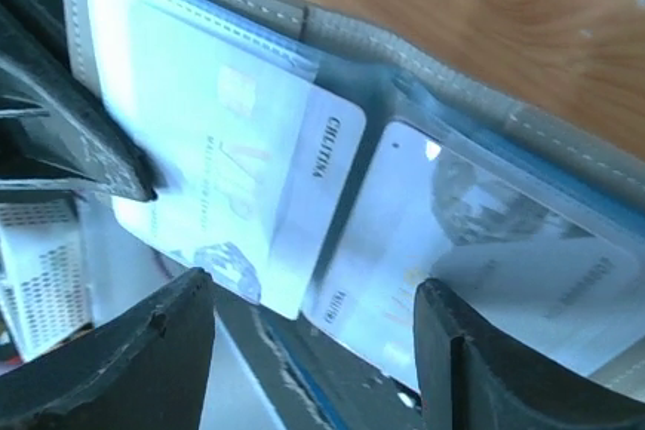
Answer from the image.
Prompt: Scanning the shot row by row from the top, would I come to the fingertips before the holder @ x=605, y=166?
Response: no

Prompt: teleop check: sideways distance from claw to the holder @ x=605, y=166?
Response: 2.1 in to the right

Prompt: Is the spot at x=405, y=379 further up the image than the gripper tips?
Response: no

